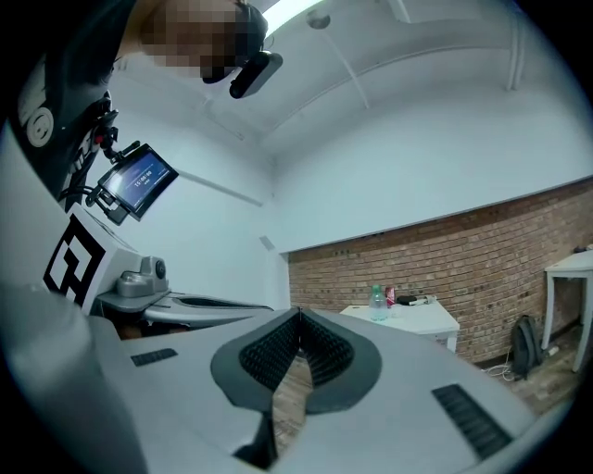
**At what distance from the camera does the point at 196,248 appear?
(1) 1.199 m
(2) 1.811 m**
1

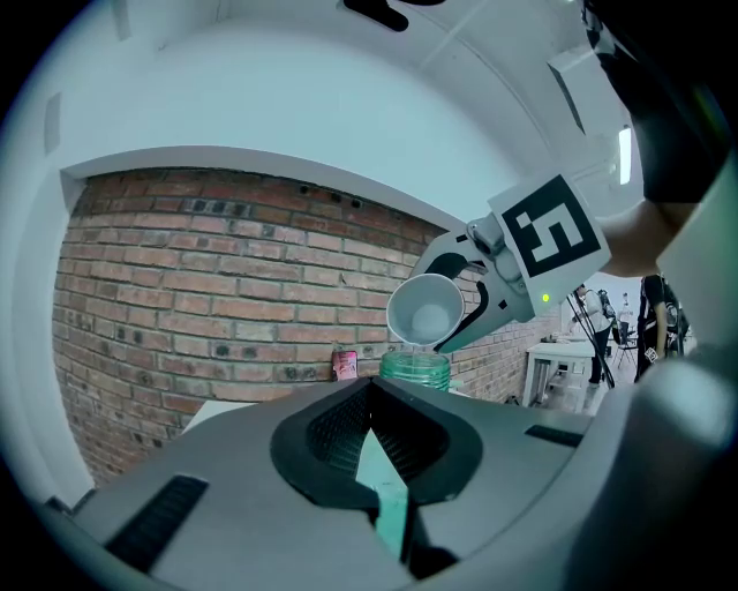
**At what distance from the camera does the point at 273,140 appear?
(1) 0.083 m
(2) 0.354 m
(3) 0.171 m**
2

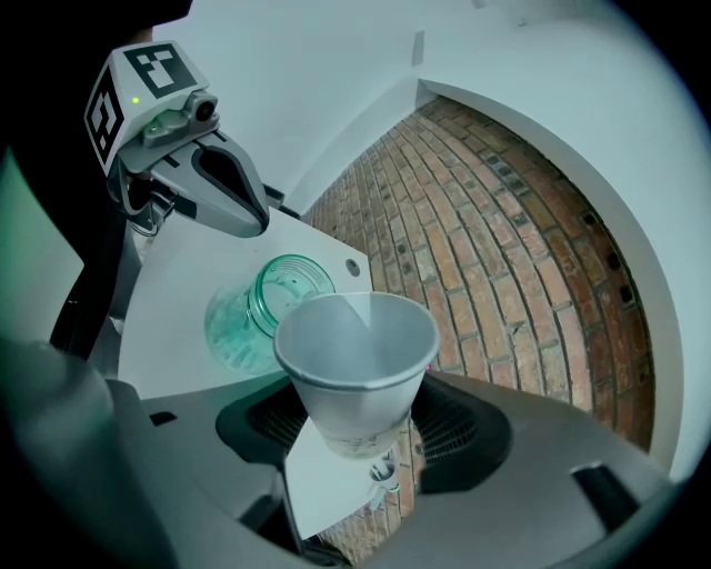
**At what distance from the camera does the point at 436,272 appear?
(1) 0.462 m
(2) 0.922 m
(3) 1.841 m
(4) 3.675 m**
1

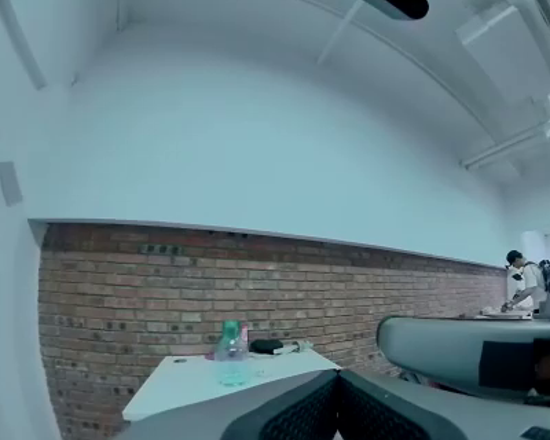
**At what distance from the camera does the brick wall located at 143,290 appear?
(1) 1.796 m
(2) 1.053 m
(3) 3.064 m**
2

